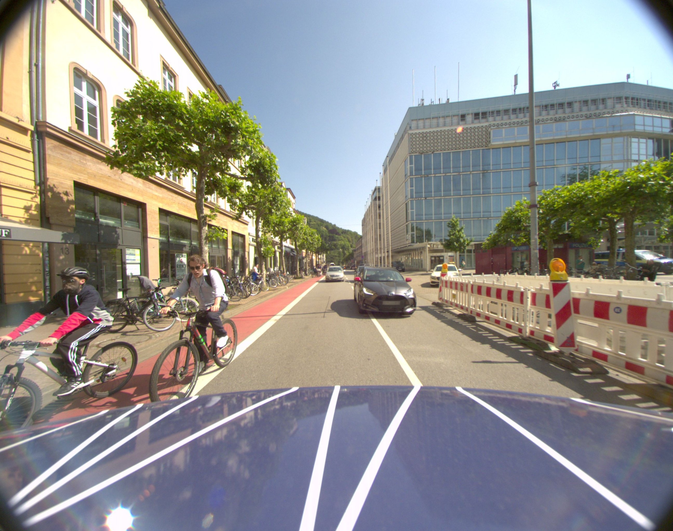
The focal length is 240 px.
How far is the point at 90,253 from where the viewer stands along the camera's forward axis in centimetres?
1058

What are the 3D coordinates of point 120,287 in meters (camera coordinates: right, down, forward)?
(-9.95, 0.87, 10.80)

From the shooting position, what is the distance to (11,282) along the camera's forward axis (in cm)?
666

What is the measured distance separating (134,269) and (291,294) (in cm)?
747

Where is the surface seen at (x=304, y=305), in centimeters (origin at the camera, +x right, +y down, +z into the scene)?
(-144, 160, 1028)

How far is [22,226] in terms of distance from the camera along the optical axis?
22.6 ft

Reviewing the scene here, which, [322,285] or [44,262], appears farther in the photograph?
[322,285]

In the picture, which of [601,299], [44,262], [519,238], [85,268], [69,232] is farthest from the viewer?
[519,238]

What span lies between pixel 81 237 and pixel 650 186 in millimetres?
21739

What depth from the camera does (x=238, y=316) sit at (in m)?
8.39

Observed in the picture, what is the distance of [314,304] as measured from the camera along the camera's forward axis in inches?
410

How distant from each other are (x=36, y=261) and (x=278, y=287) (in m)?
11.6

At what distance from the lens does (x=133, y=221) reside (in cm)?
1118

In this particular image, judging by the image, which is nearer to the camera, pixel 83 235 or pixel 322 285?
pixel 83 235

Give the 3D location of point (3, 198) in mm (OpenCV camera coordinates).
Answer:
(-9189, -1917, 6502)

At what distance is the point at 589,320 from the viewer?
3.59 meters

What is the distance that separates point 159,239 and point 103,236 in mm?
2715

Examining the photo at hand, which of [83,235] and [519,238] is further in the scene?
[519,238]

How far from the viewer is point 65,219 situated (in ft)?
25.7

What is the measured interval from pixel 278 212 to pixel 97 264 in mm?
8440

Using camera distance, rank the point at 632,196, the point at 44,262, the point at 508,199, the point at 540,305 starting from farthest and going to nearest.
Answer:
the point at 508,199
the point at 632,196
the point at 44,262
the point at 540,305

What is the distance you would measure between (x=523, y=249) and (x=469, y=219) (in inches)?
986

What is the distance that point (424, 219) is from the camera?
4352cm
